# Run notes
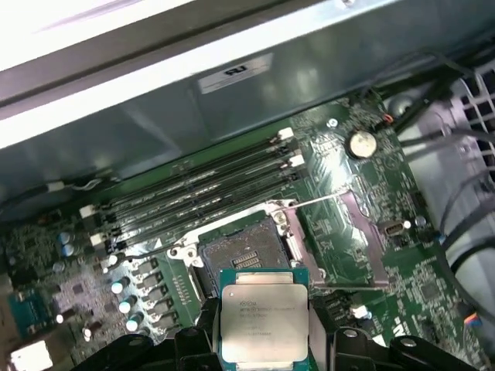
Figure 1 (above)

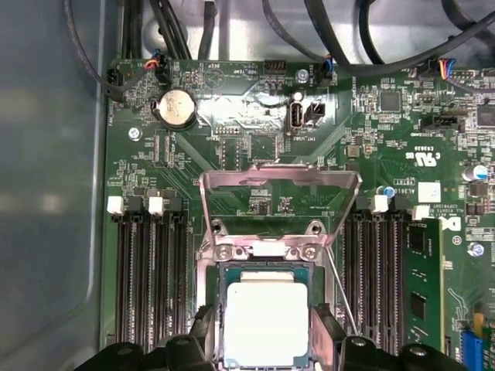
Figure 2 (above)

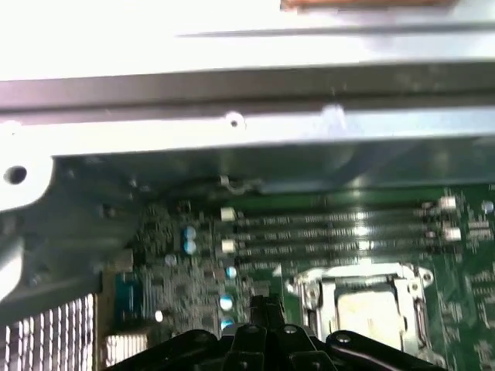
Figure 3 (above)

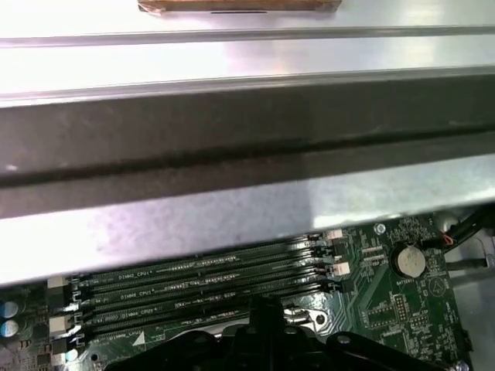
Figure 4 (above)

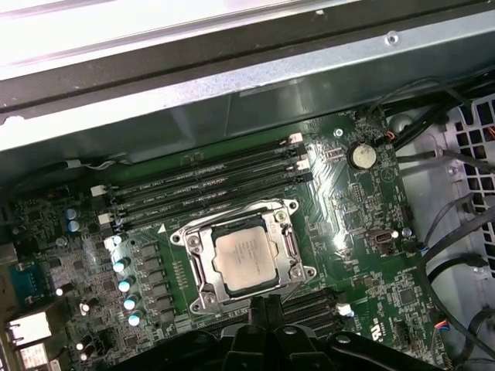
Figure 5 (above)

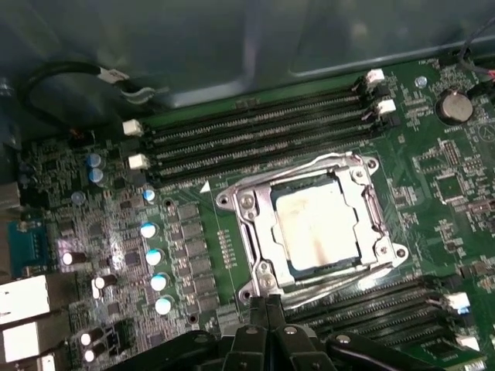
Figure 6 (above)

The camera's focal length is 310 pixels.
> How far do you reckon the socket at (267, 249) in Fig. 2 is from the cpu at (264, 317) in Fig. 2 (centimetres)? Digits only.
3.5
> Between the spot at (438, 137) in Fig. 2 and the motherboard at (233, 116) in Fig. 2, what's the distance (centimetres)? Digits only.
12.1
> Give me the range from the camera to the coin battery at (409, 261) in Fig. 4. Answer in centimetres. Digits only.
19.4
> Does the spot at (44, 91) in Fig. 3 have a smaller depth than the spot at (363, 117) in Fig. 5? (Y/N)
Y
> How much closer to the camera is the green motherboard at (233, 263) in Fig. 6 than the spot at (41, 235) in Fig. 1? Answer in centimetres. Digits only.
4.9
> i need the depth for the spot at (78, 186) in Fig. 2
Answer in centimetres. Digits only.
14.9
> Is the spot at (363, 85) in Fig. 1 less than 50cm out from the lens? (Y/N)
Y
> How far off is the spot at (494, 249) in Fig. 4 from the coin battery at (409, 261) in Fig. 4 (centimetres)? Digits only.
9.5
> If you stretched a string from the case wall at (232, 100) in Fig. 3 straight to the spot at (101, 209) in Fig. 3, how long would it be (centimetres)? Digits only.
8.0
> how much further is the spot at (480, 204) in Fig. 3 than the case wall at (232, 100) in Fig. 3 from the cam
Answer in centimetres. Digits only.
15.0
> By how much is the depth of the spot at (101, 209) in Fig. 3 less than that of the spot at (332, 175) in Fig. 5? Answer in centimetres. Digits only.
12.6
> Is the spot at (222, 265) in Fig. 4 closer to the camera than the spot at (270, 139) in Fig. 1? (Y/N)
Y
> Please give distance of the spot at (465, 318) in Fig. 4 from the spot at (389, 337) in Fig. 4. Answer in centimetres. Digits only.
7.2
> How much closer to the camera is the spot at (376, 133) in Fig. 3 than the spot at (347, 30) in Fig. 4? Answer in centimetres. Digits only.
17.6
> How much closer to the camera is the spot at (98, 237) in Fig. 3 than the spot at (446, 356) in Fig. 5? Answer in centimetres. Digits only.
13.0
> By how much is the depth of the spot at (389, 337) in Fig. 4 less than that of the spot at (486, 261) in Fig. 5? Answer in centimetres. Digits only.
7.8
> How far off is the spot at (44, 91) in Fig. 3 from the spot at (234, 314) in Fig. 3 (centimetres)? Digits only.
17.6
